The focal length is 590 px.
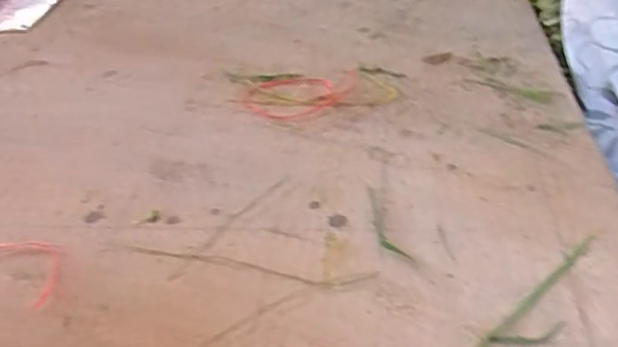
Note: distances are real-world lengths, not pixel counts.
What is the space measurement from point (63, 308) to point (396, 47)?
54.8cm

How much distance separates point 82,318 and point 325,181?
256 millimetres

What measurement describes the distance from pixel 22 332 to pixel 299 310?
21.9 cm

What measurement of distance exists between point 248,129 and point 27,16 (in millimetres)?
576

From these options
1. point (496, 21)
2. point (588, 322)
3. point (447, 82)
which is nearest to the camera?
point (588, 322)

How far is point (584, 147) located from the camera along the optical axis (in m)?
0.583

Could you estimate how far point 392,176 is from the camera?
586 mm

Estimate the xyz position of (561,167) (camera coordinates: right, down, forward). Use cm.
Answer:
(24.2, -0.5, 56.4)

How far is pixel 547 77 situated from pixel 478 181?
0.221 m

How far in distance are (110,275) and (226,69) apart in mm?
394

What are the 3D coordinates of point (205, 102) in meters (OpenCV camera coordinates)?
(-0.131, -0.090, 0.744)

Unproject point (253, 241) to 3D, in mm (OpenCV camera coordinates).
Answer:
(-50, 62, 531)

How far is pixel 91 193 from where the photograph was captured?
1.965ft

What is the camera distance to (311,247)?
1.685 ft

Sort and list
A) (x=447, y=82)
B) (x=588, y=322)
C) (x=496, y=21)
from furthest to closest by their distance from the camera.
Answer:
1. (x=496, y=21)
2. (x=447, y=82)
3. (x=588, y=322)

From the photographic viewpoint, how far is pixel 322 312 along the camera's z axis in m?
0.456

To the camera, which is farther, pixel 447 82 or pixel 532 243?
pixel 447 82

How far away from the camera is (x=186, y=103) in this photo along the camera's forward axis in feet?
2.431

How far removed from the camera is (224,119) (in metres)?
0.701

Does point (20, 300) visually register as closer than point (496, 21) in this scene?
Yes

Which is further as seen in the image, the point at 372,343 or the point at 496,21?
the point at 496,21

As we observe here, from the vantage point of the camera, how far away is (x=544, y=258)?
472 mm

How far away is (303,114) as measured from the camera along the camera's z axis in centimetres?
69.0
